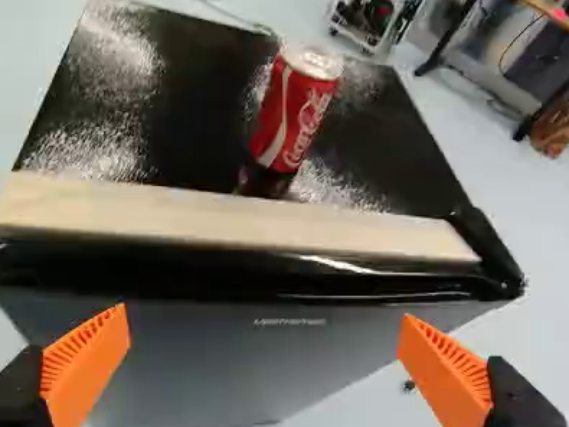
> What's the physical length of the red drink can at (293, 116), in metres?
Around 0.134 metres long.
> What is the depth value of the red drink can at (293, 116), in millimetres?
Approximately 299 millimetres.
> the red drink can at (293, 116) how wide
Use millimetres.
59 millimetres, roughly.
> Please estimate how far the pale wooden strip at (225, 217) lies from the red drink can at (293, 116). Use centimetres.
Looks like 10.6 centimetres.
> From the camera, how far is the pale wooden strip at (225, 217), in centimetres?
Around 30.8 centimetres.
